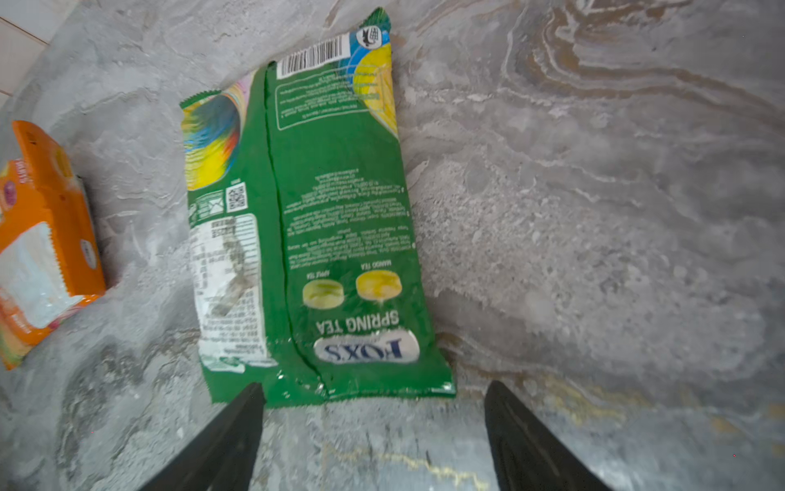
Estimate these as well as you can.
Q1. Suppose the orange snack and the green pouch switched positions. On which side of the green pouch would the orange snack then be, right or left?
A1. right

Q2. A person stands across from the camera looking straight at it. To that person, is the green pouch on the right or left side of the orange snack?
A2. left

Q3. If the orange snack and the green pouch were lined up directly in front of the lens without changing how far each is from it, which would be at least partly hidden, the green pouch or the orange snack?
A3. the orange snack

Q4. Suppose a depth-based mist overlay is applied to the picture. Which of the green pouch or the orange snack would be hidden more by the mist?
A4. the orange snack

